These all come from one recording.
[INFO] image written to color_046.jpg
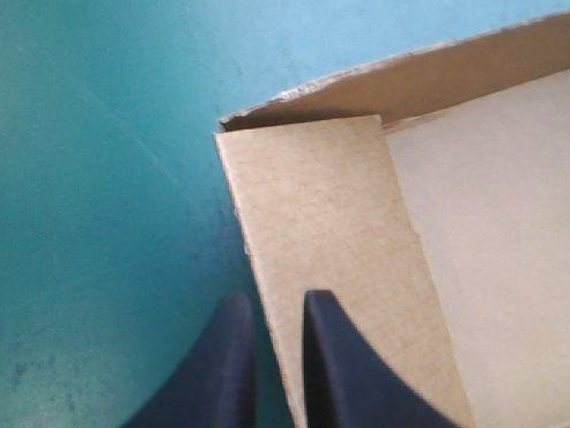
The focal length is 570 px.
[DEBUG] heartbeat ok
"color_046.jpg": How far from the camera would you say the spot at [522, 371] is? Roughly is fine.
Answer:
29 cm.
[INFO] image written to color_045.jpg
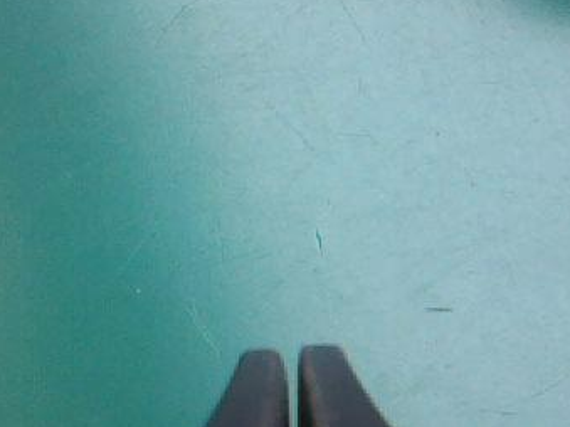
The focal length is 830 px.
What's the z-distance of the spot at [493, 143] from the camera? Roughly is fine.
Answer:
32 cm.
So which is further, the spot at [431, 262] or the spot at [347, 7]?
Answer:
The spot at [347, 7].
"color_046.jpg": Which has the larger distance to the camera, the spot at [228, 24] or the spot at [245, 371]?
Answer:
The spot at [228, 24].
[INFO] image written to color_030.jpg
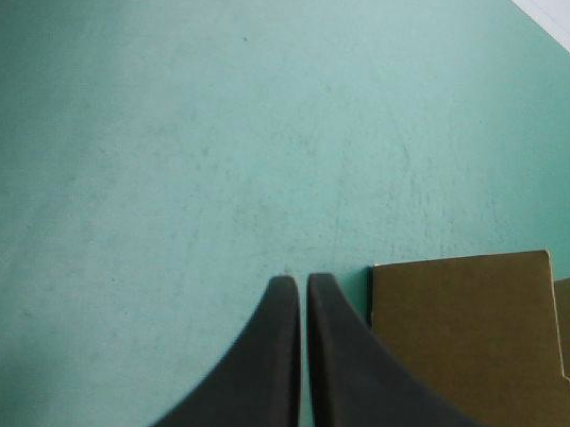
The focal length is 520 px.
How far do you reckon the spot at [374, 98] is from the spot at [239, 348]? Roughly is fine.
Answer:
32 cm.
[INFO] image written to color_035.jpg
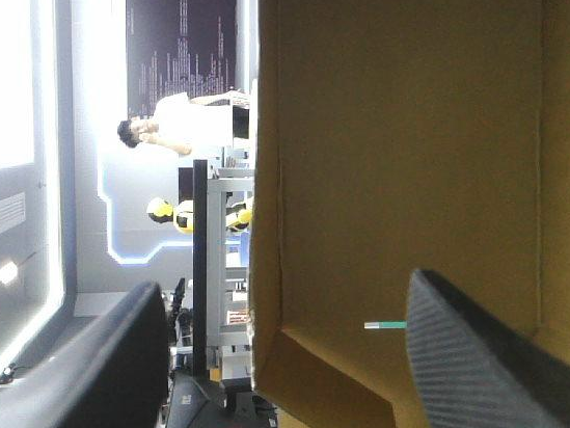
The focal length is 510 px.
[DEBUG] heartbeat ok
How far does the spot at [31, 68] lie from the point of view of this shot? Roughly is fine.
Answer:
446 cm.
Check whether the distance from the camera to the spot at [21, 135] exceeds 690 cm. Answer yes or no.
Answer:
No.
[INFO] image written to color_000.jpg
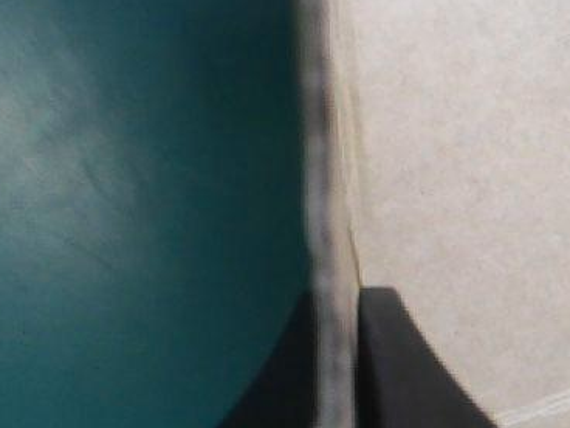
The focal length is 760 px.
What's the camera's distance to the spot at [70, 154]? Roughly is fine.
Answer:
19 cm.
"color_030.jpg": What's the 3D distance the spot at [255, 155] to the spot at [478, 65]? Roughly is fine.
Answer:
29 cm.
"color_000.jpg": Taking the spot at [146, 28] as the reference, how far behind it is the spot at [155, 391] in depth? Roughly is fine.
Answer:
3 cm.
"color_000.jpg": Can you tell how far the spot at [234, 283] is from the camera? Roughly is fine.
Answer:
20 cm.
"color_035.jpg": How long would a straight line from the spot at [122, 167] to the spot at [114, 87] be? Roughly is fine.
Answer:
81 cm.
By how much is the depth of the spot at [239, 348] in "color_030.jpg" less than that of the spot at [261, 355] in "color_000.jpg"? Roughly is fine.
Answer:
12 cm.
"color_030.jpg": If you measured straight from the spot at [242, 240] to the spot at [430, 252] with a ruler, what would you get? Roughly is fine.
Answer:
15 cm.
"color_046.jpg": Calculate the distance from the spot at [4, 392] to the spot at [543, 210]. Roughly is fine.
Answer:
30 cm.
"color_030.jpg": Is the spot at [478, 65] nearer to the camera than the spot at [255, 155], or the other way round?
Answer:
The spot at [255, 155].
